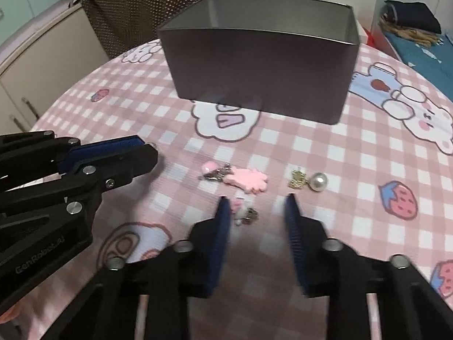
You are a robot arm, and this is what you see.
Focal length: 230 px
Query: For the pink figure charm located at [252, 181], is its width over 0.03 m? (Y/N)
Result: N
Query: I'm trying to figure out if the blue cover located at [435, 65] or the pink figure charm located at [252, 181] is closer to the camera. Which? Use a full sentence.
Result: For the blue cover located at [435, 65] versus the pink figure charm located at [252, 181], closer to the camera is the pink figure charm.
